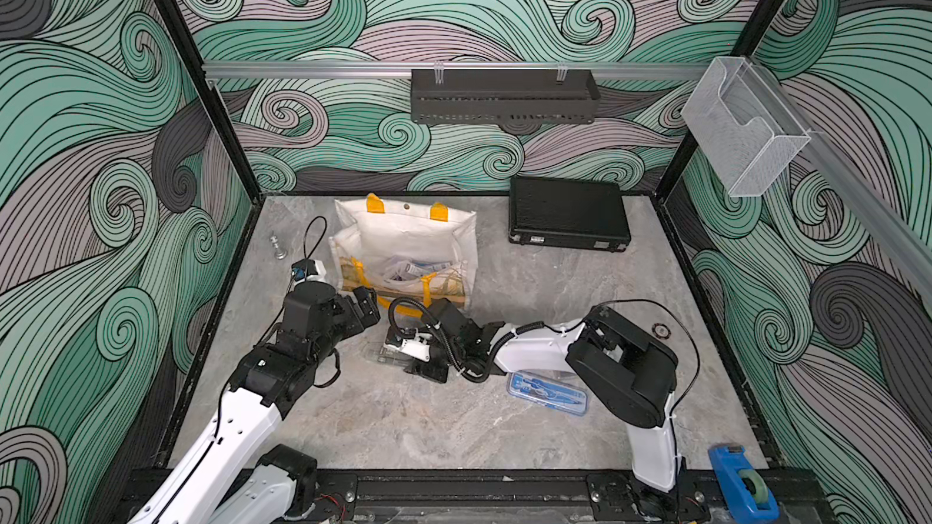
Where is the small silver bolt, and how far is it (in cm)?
(280, 255), 108.5 cm
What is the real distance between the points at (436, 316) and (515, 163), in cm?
62.8
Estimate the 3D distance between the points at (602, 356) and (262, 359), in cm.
41.9
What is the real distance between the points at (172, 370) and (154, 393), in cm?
6.8
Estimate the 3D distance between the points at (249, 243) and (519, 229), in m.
0.704
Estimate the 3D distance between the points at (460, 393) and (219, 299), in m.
0.647
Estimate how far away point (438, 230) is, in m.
0.938
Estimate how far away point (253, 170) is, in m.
1.221
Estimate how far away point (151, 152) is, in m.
0.838
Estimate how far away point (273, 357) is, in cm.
54.6
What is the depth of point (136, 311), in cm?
80.0
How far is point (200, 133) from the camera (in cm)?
101.4
